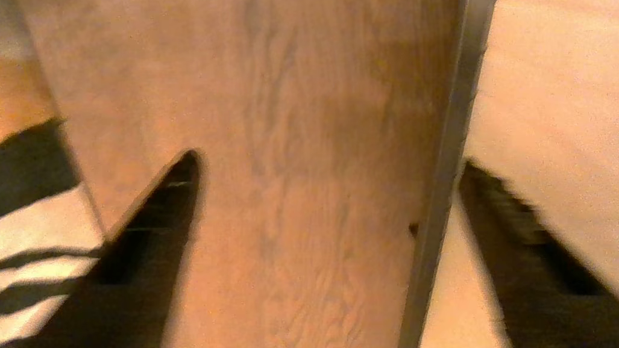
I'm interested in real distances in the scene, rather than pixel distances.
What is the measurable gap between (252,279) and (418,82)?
354mm

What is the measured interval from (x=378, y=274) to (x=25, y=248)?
0.496m

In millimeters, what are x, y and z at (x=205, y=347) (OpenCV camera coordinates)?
(-173, 288, 624)

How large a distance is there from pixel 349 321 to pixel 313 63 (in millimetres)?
420

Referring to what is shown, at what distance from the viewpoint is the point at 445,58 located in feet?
1.451

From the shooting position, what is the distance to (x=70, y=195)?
473 millimetres

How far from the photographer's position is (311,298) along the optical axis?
1.964 feet

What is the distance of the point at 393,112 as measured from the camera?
46.5 centimetres

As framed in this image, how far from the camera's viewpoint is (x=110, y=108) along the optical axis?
1.406 feet

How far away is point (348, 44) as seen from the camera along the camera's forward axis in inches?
16.63

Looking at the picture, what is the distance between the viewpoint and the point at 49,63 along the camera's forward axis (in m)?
0.399

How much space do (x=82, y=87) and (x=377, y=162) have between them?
350 millimetres

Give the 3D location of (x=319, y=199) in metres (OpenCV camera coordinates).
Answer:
(0.012, 0.034, 0.513)

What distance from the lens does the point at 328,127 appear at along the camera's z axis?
0.465 m

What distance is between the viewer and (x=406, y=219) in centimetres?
54.3

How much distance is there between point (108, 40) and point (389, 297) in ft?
1.713

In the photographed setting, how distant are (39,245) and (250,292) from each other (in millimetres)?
296

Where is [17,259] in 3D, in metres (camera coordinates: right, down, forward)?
(-0.396, 0.116, 0.504)

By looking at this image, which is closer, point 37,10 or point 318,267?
point 37,10

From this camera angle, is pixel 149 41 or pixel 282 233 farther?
pixel 282 233
